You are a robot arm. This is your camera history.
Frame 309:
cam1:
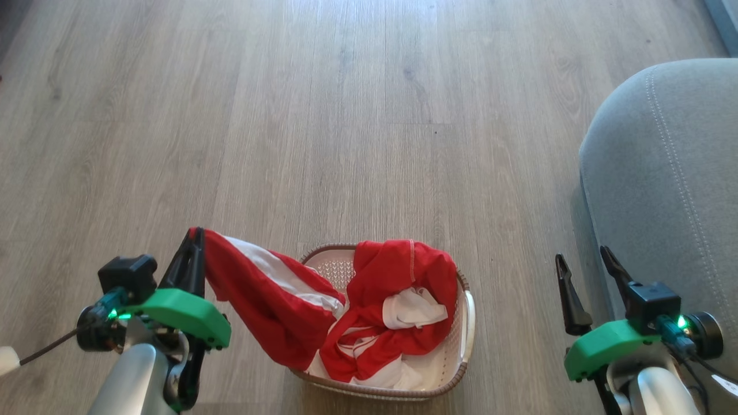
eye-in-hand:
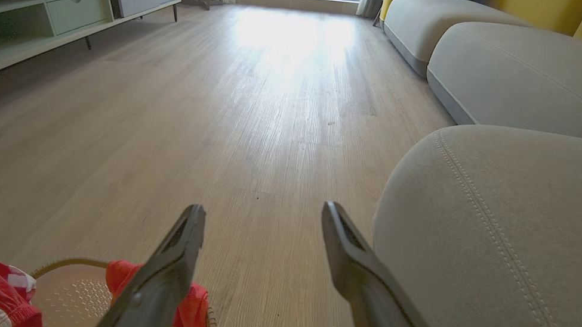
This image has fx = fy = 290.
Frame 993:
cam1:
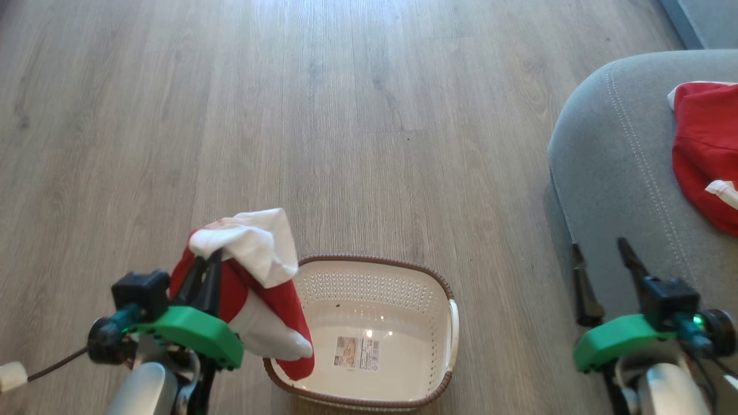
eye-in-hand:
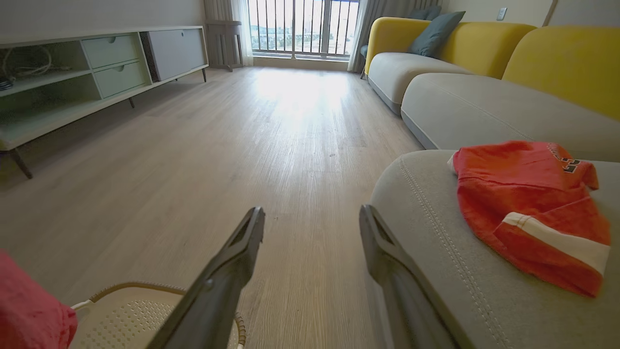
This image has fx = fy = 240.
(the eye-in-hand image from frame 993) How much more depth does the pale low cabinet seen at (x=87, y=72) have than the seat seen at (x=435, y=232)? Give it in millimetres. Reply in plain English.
The gap is 821 mm.
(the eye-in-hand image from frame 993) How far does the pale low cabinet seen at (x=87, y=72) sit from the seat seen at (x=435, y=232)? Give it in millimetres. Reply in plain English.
Approximately 1625 mm.
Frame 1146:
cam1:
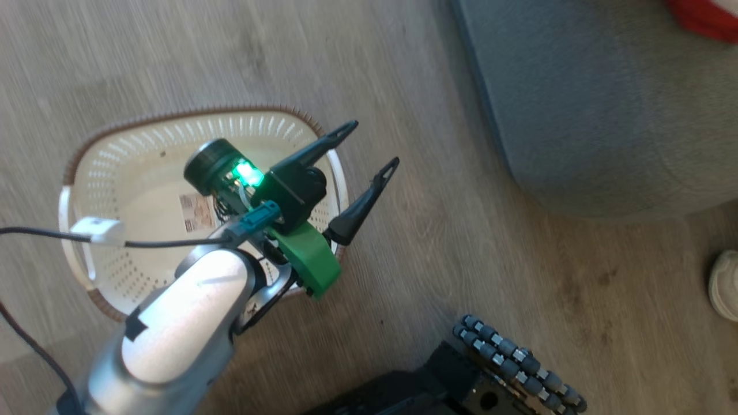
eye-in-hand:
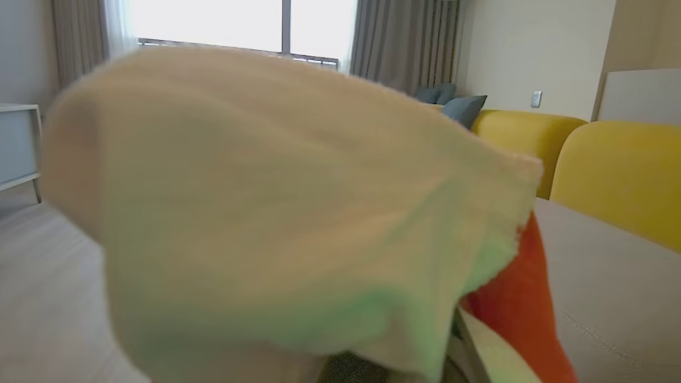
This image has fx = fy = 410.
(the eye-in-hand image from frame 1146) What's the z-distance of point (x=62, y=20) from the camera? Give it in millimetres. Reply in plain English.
Point (x=62, y=20) sits about 3119 mm away.
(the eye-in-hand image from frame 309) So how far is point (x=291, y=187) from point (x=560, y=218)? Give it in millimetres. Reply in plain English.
I'd say 603 mm.
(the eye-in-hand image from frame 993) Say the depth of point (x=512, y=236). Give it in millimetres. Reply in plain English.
That's 239 mm.
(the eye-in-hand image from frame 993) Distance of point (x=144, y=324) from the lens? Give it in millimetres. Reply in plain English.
Roughly 433 mm.
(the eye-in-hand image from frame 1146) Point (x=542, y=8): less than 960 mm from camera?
nope
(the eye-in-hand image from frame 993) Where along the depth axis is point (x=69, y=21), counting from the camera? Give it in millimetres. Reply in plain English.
1313 mm.
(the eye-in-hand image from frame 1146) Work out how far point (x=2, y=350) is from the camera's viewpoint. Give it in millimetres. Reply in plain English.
1107 mm from the camera.
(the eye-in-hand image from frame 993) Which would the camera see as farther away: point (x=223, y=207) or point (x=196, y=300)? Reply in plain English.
Point (x=223, y=207) is further away.
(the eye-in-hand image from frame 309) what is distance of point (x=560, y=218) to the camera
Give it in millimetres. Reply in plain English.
About 298 mm from the camera.
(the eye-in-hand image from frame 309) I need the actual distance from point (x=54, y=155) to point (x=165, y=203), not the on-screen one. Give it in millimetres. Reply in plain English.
Close to 441 mm.
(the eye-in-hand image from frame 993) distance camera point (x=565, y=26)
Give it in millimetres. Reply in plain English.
Point (x=565, y=26) sits about 1108 mm away.
